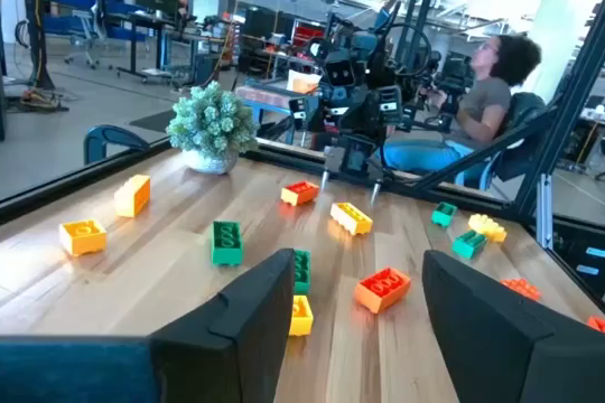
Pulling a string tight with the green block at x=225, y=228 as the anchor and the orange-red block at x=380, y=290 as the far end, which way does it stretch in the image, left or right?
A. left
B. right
B
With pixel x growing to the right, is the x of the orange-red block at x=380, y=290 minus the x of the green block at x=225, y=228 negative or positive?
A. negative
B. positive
B
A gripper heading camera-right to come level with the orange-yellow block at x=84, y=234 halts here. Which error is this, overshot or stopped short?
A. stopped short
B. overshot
B
